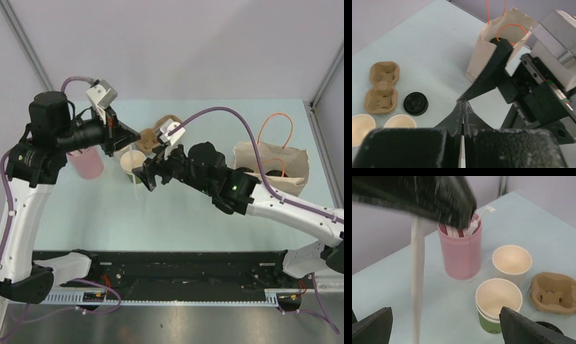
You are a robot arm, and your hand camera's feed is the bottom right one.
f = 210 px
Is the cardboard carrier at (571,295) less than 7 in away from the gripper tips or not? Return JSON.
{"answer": false}
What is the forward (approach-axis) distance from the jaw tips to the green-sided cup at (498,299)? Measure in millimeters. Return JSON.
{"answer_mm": 180}
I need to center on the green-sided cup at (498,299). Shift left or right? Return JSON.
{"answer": "right"}
